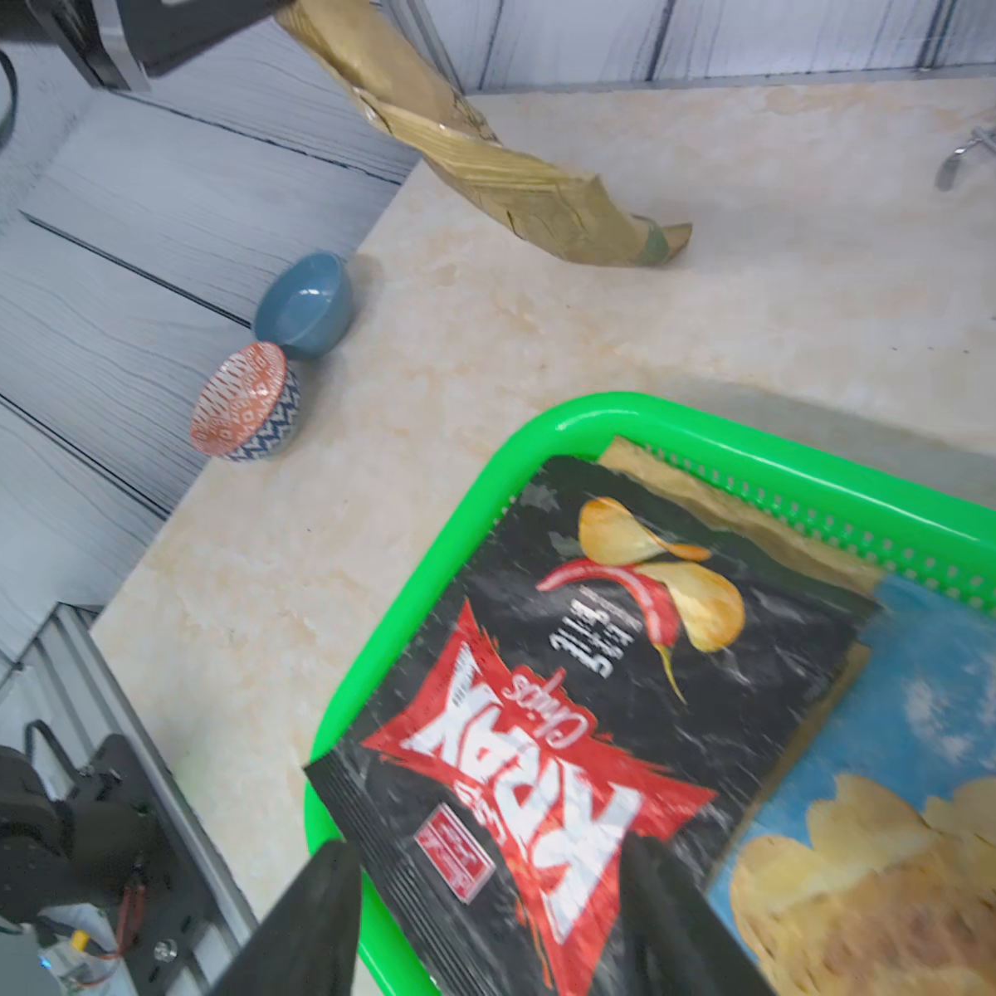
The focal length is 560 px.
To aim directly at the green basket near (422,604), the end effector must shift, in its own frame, down.
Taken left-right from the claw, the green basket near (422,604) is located 0.038 m to the left.
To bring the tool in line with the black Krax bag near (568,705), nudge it right.
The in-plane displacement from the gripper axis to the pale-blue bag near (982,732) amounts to 0.151 m to the right and 0.041 m down.
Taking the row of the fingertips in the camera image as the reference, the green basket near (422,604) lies above it.
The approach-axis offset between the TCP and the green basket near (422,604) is 0.180 m.
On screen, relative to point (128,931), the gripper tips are higher.
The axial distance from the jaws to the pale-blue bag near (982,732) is 0.067 m.
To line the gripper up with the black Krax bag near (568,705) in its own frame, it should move 0.030 m to the right and 0.073 m down.
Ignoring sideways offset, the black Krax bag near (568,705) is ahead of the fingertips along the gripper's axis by 0.111 m.
